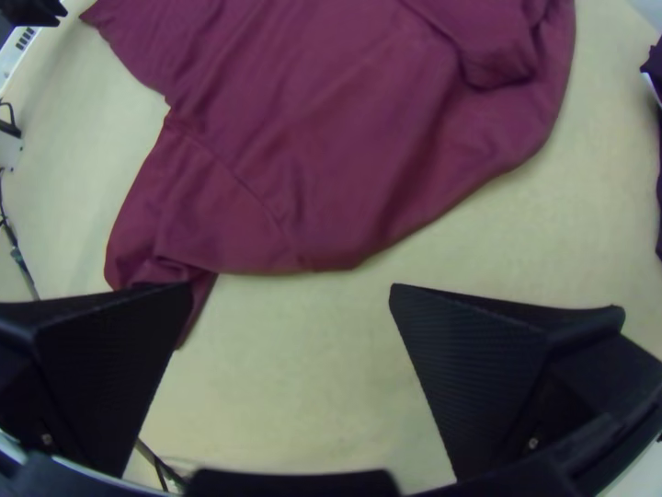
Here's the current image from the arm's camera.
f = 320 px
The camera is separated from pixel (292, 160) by 209 millimeters.
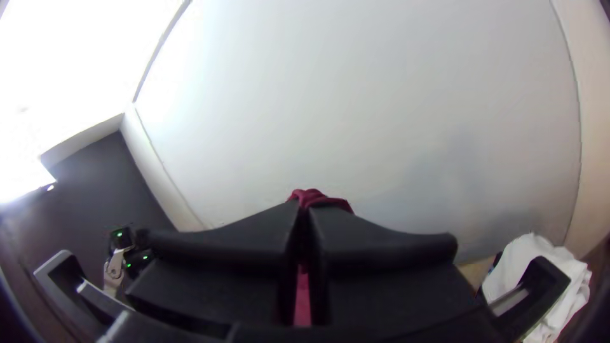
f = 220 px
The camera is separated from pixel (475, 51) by 363 millimeters.
